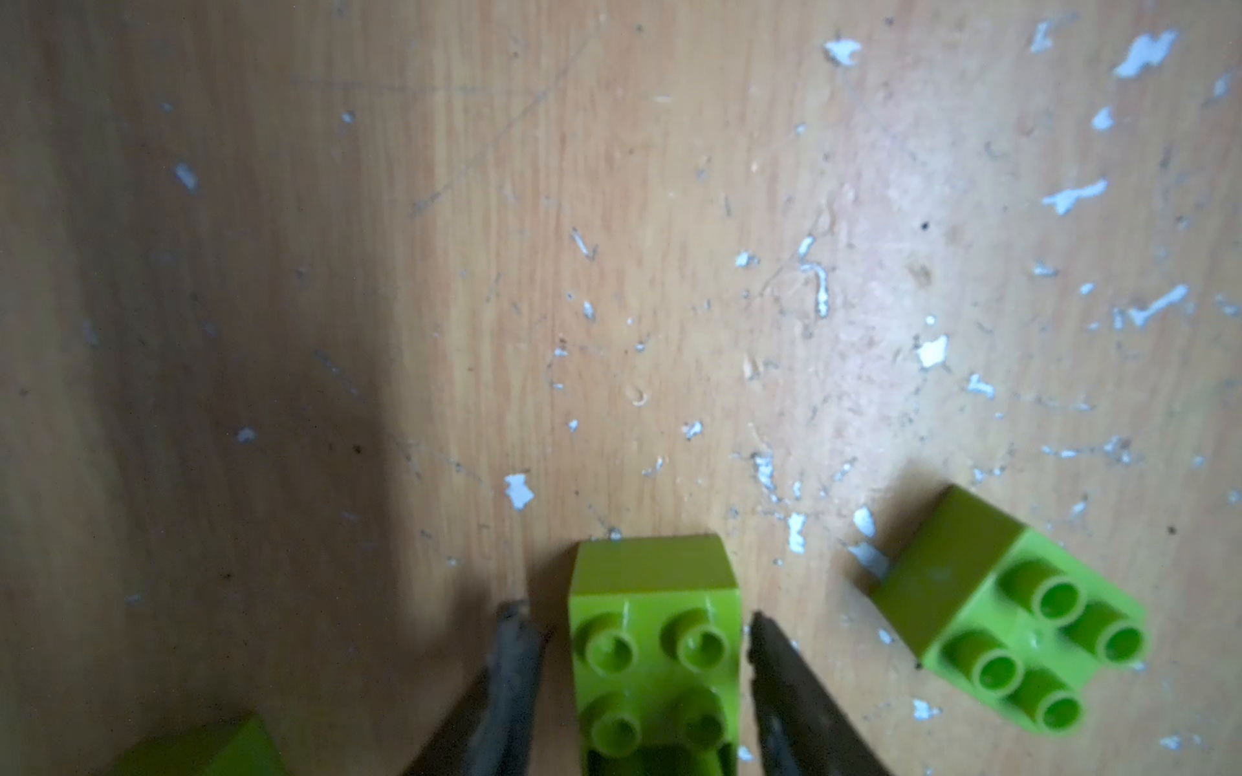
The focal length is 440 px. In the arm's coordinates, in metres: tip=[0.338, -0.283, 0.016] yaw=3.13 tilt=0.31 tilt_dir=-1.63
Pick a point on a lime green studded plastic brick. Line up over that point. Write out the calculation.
Lime green studded plastic brick: pixel (1002, 612)
Spot straight below the gripper: (636, 640)
Gap right in the image ≈ 0.069 m
Gap up in the image ≈ 0.013 m
Image right, in the arm's axes = (cos(yaw), sin(yaw)) = (cos(3.13), sin(3.13)) = (-1.000, 0.012)
Image up, in the arm's axes = (-sin(yaw), cos(yaw)) = (-0.012, -1.000)
Move = gap right × image right + gap up × image up = 0.069 × (-1.000, 0.012) + 0.013 × (-0.012, -1.000) = (-0.069, -0.012) m
Goal = tip + move = (0.338, -0.283) + (-0.069, -0.012) = (0.269, -0.295) m
Length of the move = √((-0.069)² + (-0.012)²) = 0.070 m
Already lined up (within 0.02 m)? 0.070 ≥ 0.02, so no
